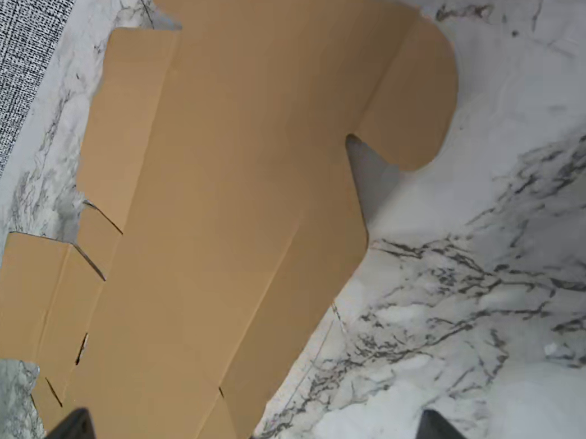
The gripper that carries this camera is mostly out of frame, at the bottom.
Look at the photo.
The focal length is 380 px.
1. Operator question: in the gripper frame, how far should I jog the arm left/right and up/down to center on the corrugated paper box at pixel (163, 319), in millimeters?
You'd move 64 mm to the left and 91 mm down.
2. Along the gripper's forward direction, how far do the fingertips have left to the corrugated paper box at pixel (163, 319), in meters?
Roughly 0.145 m.
